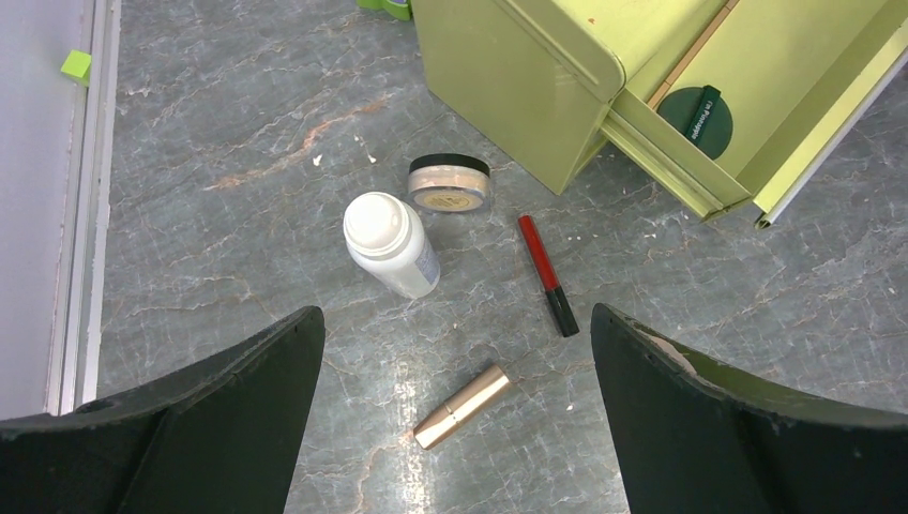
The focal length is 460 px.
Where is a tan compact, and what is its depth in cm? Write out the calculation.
Position in the image: (449, 186)
Endpoints: (408, 183), (489, 183)
Size in the image = 489 − 408 = 81 px
Physical size ≈ 5.9 cm
Depth = focal length × physical size / size in the image = 460 × 5.9 / 81 = 33.5 cm
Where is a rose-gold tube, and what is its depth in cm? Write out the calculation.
Position in the image: (489, 384)
Endpoints: (417, 442), (504, 374)
Size in the image = √((504 − 417)² + (442 − 374)²) = 110 px
Physical size ≈ 7.9 cm
Depth = focal length × physical size / size in the image = 460 × 7.9 / 110 = 33.0 cm
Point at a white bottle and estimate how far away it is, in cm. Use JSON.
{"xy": [389, 246], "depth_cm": 23.4}
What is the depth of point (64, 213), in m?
0.44
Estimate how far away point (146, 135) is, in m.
0.41
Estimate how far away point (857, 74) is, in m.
0.26
